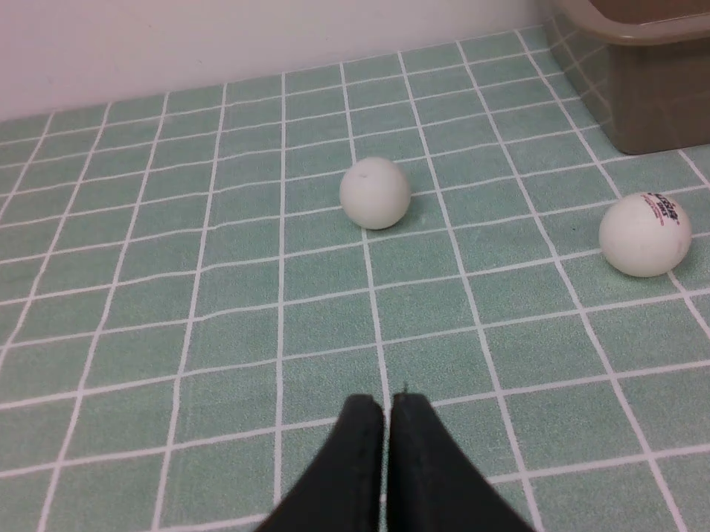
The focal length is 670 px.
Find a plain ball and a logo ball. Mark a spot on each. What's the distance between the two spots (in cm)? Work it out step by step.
Plain ball: at (374, 193), depth ≈ 36.5 cm
Logo ball: at (645, 234), depth ≈ 30.8 cm
Offset in the image plane ≈ 12.6 cm
Depth offset = 36.5 - 30.8 = 5.7 cm
Distance = √(offset in the image plane² + depth offset²) = √(12.6² + 5.7²) = 13.8 cm
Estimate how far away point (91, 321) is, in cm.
36.0
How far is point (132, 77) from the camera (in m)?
0.560
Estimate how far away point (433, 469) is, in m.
0.088
